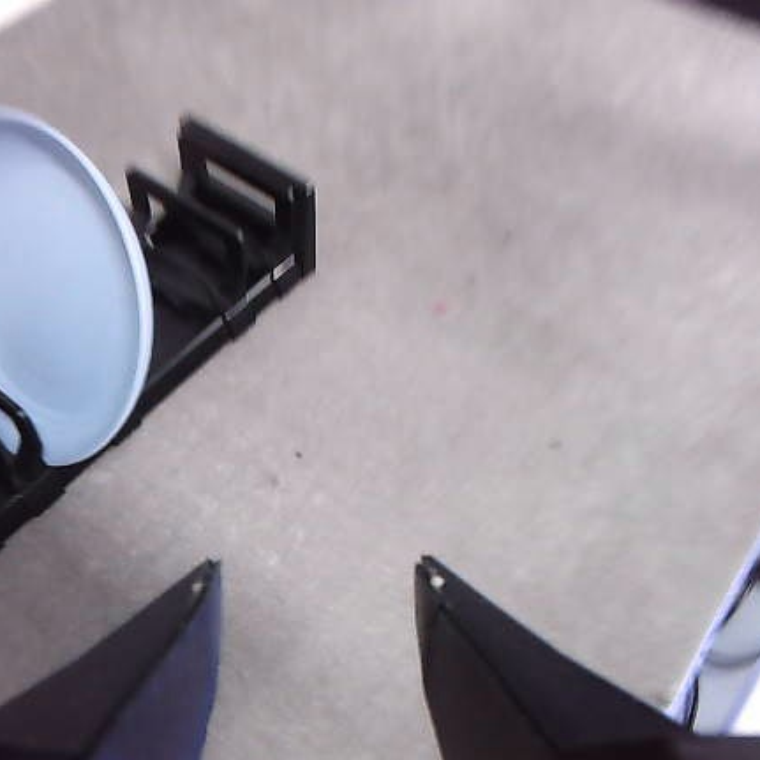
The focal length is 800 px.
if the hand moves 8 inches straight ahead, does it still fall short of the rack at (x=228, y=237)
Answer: yes
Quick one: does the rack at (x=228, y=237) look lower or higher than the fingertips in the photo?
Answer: In the photo, the rack at (x=228, y=237) appears higher than the fingertips.
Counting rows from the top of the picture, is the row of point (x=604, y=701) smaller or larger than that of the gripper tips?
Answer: The row number is larger for point (x=604, y=701).
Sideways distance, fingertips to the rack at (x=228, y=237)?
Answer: 0.059 metres left, approximately.
